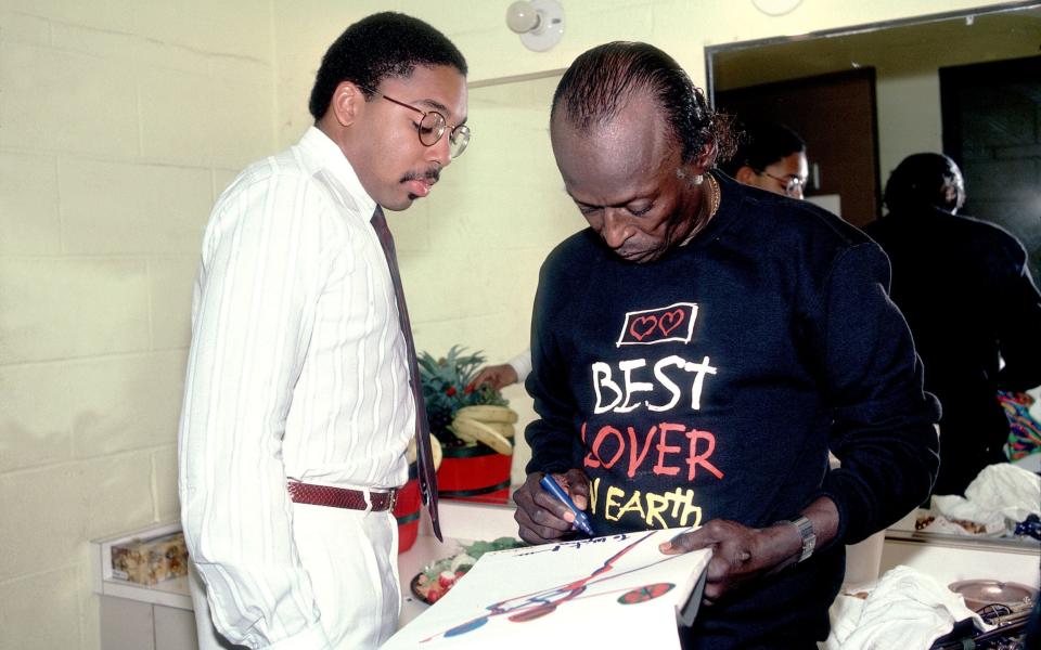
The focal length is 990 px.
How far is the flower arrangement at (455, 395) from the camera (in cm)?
230.5
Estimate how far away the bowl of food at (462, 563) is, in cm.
189.4
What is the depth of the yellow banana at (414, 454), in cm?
223.8
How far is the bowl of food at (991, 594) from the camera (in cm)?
172.3
